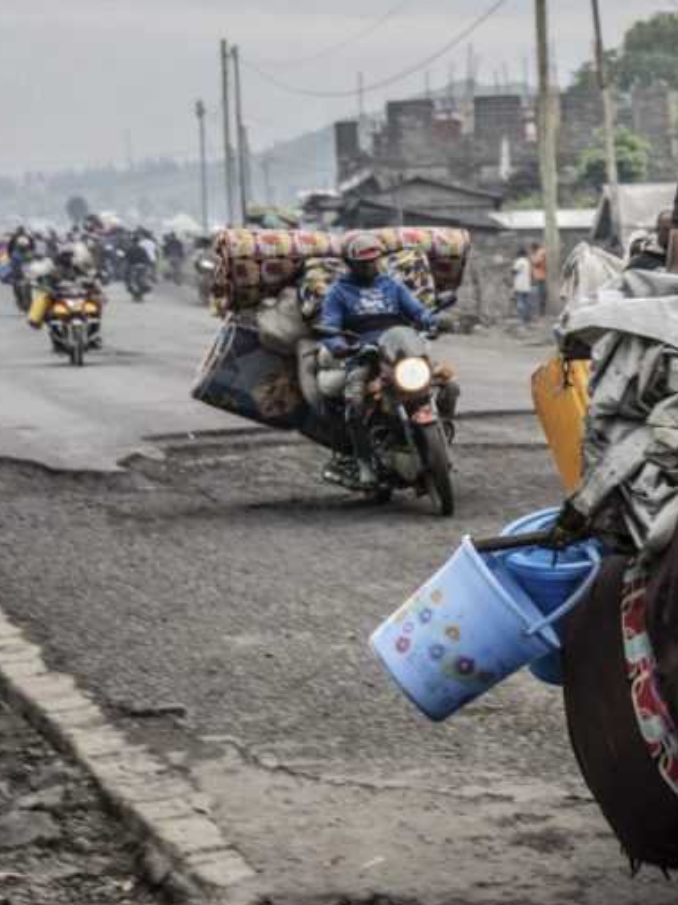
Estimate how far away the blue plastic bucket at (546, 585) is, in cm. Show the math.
Opposite edges: (591, 540), (543, 682)
True size ≈ 33.6 cm
Size in pixels = √((591 - 543)² + (682 - 540)²) = 150 px
Focal length ≈ 2230 px
Distance = focal length · true size / size in pixels = 2230 · 33.6 / 150 = 499.5 cm
